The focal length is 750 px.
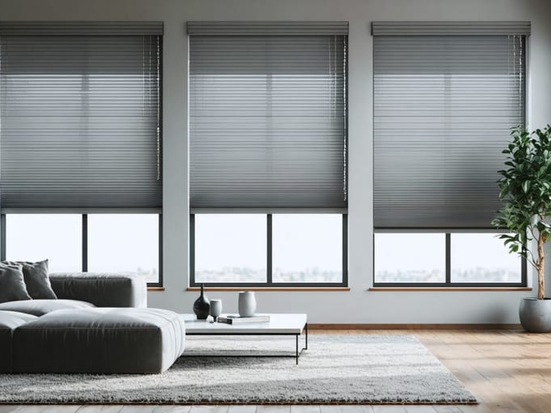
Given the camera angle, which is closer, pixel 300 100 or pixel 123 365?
pixel 123 365

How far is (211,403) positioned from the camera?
4.25 meters

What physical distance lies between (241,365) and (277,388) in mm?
820

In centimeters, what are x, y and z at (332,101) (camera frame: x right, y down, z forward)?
(57, -104, 749)

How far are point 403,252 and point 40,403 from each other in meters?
4.26

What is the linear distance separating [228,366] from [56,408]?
145cm

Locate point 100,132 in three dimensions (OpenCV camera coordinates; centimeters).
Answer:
(-173, -73, 752)

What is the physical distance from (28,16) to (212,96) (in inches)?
78.1

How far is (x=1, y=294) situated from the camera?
590cm

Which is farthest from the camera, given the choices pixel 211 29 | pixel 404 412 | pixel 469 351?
pixel 211 29

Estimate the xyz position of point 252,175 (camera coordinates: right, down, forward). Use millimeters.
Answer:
(-230, -306, 7468)

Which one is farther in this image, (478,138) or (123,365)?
(478,138)

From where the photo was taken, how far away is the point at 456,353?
5933 mm

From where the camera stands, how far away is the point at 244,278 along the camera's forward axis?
7.56 m

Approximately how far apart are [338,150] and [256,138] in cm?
82

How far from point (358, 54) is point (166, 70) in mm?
1904

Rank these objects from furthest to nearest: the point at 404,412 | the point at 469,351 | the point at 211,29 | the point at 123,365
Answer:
the point at 211,29
the point at 469,351
the point at 123,365
the point at 404,412

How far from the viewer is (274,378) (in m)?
4.85

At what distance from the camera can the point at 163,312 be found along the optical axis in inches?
216

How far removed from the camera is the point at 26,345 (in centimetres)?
497

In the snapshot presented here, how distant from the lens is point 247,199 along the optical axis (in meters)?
7.47

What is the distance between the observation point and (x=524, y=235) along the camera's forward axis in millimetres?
7116

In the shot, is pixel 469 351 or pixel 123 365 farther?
pixel 469 351
